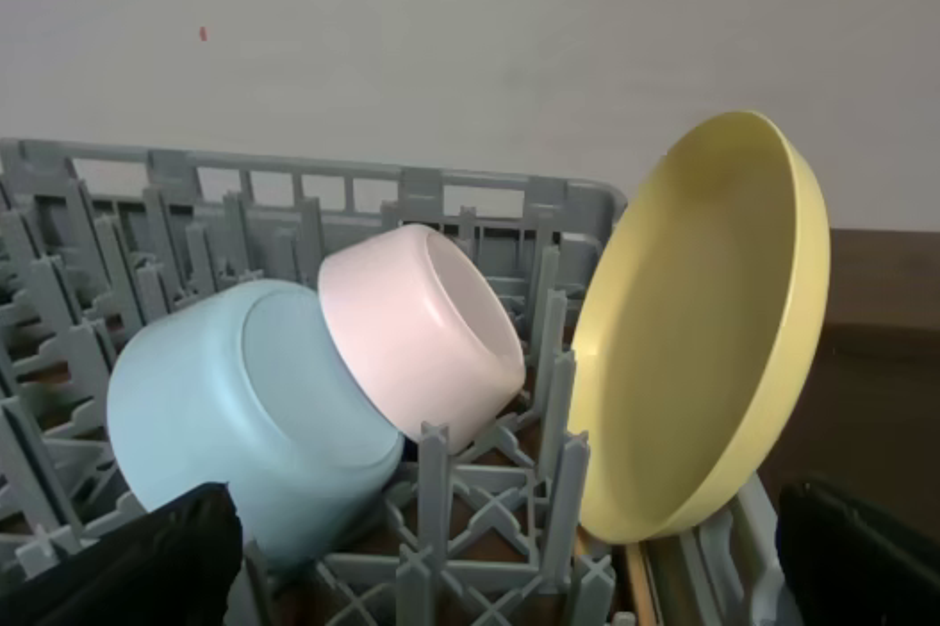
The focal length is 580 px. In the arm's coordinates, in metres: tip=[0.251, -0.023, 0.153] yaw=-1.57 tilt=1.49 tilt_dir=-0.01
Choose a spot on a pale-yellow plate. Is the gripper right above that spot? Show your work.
Pale-yellow plate: at (703, 307)
Where the gripper would land: below the picture
Offset right in the picture ≈ 0.098 m
Offset up in the picture ≈ 0.161 m
Picture right, in the arm's axes = (cos(yaw), sin(yaw)) = (cos(-1.57), sin(-1.57)) = (0.001, -1.000)
Picture up, in the arm's axes = (-sin(yaw), cos(yaw)) = (1.000, 0.001)
Move = offset right * picture right + offset up * picture up = 0.098 * (0.001, -1.000) + 0.161 * (1.000, 0.001) = (0.161, -0.098) m
Target = tip + move = (0.251, -0.023) + (0.161, -0.098) = (0.412, -0.121) m
Distance to move = sqrt(0.161^2 + (-0.098)^2) = 0.188 m
Lined up (within 0.02 m)? 0.188 >= 0.02, so no
